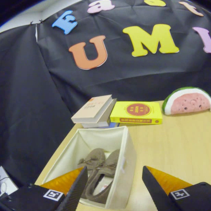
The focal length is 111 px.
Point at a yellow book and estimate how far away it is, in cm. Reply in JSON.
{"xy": [137, 113], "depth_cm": 57.1}
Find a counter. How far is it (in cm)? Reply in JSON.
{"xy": [197, 149], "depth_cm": 34.3}
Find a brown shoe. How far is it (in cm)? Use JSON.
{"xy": [92, 161], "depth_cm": 36.2}
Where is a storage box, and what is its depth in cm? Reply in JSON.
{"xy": [123, 166], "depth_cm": 24.0}
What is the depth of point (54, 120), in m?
0.914
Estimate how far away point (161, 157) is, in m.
0.379
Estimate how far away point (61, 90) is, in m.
0.947
